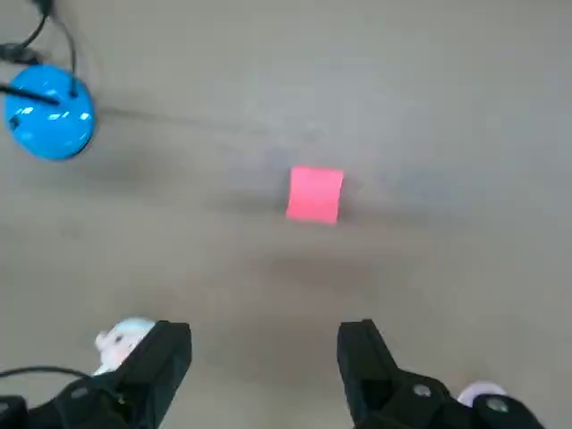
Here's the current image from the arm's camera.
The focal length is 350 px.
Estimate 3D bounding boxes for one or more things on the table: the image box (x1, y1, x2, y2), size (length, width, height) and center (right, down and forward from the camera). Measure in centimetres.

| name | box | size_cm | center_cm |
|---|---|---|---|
| blue round object | [4, 65, 96, 160] | [13.3, 13.1, 2.1] | [-35.8, -15.4, 53.0] |

